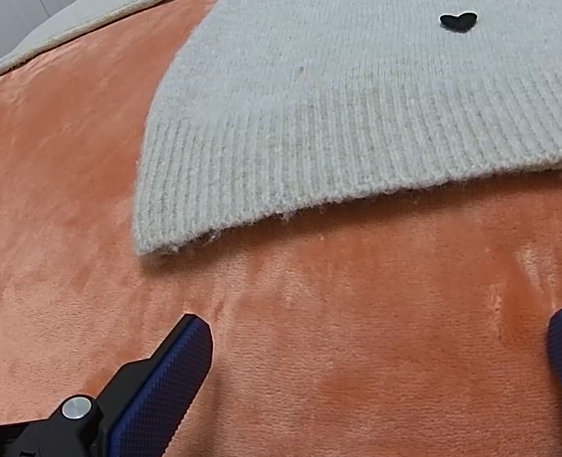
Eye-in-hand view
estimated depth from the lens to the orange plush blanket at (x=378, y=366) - 11.4 centimeters
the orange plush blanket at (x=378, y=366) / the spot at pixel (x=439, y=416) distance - 2.2 centimeters
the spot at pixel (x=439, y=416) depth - 10.0 centimeters
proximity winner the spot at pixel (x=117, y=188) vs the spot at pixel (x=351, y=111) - the spot at pixel (x=351, y=111)
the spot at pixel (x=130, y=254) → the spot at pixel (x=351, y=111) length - 10.7 centimeters
